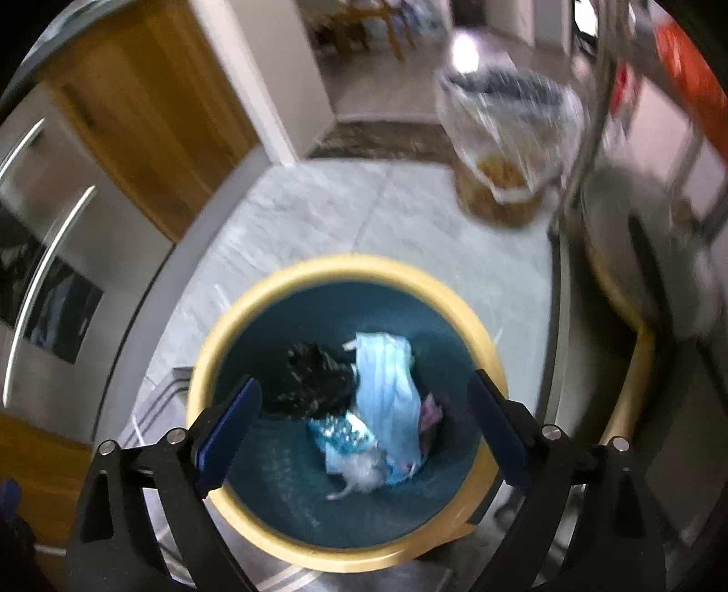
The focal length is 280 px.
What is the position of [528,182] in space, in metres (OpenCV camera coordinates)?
(0.257, -0.185, 0.358)

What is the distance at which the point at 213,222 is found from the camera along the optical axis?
2.263ft

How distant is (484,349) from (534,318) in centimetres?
33.0

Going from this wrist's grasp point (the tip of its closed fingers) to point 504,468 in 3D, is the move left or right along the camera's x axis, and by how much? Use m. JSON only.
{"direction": "right", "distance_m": 0.044}

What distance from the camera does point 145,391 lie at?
534 millimetres

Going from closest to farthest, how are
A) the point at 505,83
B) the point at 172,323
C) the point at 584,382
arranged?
the point at 584,382
the point at 505,83
the point at 172,323

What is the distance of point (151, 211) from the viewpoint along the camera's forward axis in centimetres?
49.2

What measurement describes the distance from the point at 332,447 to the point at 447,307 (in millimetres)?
280

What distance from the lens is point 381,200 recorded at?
63.8cm

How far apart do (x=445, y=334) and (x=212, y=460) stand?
0.20 meters

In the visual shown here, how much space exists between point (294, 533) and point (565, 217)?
1.881 ft

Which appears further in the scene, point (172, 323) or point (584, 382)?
point (172, 323)

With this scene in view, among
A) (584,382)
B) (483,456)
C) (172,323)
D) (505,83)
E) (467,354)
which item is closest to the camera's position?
(483,456)

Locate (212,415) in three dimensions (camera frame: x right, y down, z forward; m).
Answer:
(-0.051, 0.038, 0.078)

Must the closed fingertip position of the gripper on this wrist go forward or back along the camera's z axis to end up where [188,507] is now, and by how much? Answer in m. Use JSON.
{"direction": "back", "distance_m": 0.089}

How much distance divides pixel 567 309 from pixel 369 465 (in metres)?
0.35

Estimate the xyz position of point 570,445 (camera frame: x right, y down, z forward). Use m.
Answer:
(0.060, 0.042, 0.058)

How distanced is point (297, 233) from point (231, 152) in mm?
348

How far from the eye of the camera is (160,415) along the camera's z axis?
0.798 ft

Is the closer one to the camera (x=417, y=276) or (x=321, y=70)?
(x=417, y=276)

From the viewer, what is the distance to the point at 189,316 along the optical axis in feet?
1.98

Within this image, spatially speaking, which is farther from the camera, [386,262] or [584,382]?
[584,382]

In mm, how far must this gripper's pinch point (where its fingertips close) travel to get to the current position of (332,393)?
183

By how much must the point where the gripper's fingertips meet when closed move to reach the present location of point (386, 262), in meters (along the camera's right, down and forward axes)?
(0.017, -0.069, 0.106)

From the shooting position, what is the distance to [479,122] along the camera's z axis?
31.8 centimetres

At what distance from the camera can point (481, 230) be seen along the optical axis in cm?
54.2

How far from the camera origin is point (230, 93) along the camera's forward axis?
1.838 feet
